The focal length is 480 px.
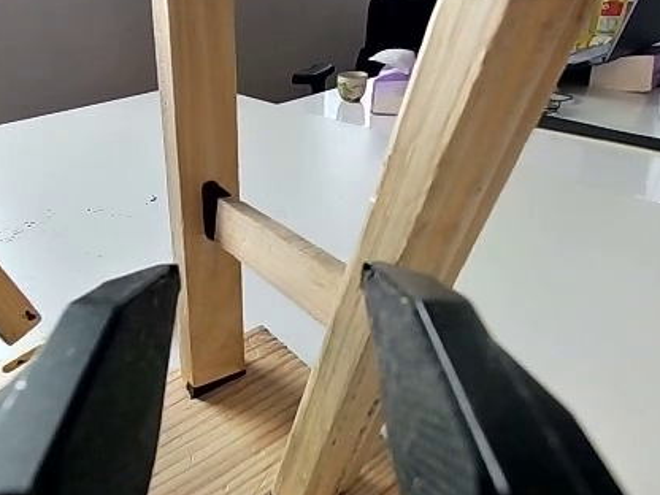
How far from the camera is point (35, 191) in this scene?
0.543m

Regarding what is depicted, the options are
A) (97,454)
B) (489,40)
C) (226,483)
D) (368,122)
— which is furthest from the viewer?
(368,122)

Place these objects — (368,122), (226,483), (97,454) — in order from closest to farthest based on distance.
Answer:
(97,454) → (226,483) → (368,122)

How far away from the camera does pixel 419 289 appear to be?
82 mm

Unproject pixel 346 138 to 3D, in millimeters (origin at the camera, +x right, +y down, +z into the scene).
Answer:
(23, -155, 689)

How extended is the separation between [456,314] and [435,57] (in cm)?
6.4

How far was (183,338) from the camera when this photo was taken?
256 mm

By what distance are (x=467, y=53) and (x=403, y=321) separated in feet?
0.200

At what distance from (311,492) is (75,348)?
0.500 ft

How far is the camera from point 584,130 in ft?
2.280

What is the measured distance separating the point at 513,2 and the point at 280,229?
121mm

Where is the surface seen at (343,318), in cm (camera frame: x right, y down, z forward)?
(0.4, 2.2, 14.9)

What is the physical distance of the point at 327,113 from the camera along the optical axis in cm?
78.9

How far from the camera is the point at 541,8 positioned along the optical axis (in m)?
0.101

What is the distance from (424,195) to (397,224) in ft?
0.037

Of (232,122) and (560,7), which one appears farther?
(232,122)

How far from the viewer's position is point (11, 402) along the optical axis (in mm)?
57

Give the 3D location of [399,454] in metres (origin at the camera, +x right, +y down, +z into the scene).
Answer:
(0.011, 0.034, 0.081)

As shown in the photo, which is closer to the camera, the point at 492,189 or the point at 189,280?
the point at 492,189

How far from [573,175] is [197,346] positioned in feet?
1.618

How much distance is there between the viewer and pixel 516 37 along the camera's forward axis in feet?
0.336

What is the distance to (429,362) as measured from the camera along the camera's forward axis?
0.225 feet

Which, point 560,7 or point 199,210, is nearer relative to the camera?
point 560,7
